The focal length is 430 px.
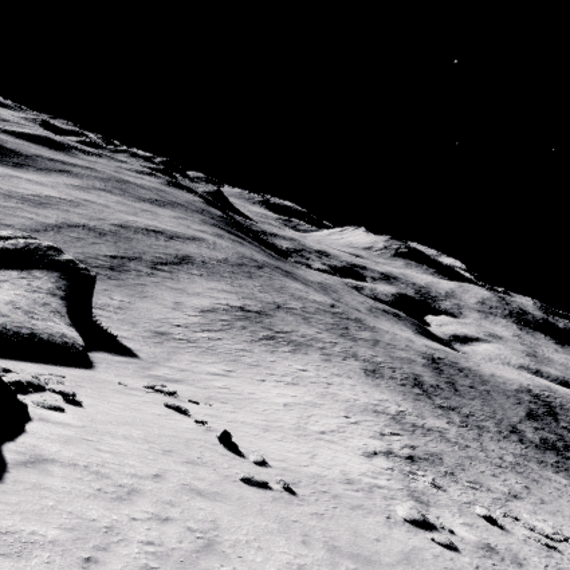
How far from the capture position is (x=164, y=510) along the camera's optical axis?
28.7 ft

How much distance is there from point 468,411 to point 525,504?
2602 centimetres

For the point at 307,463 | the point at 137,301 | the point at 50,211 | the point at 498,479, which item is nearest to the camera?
the point at 307,463

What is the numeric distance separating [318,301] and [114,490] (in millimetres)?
72057

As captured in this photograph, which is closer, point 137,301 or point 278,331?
point 137,301

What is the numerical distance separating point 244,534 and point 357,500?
24.0ft

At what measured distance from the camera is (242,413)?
930 inches

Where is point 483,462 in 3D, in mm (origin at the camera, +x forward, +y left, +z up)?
(32806, -14635, -13420)

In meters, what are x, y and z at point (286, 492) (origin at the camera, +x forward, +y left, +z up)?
(13.31, -0.04, -6.78)

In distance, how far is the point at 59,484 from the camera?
7.81 metres

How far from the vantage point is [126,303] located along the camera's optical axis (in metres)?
45.8

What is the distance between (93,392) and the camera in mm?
17871

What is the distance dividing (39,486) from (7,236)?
38.0m

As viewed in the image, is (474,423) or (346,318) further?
(346,318)

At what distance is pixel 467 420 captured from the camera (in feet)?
157

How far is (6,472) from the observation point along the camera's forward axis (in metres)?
7.35

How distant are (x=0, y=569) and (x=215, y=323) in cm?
4369

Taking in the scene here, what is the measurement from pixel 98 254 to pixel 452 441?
5006 centimetres

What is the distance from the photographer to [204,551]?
25.9 ft

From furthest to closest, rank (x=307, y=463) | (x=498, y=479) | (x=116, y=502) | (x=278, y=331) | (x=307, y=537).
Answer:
(x=278, y=331)
(x=498, y=479)
(x=307, y=463)
(x=307, y=537)
(x=116, y=502)

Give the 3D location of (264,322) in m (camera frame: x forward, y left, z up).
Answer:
(55.29, 2.78, -5.13)

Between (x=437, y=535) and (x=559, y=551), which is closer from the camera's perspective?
(x=437, y=535)

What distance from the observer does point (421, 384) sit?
54140mm
